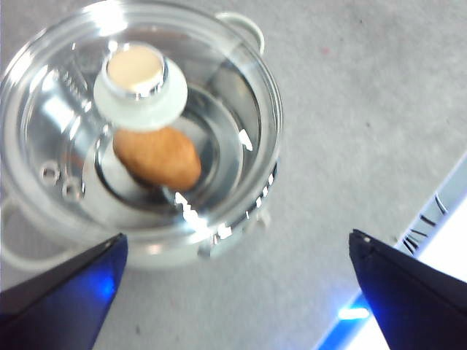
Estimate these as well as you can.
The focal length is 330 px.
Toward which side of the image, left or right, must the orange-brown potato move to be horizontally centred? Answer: right
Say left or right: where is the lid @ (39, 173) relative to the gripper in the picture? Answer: left
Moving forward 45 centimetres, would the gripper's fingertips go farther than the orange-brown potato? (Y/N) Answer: Y
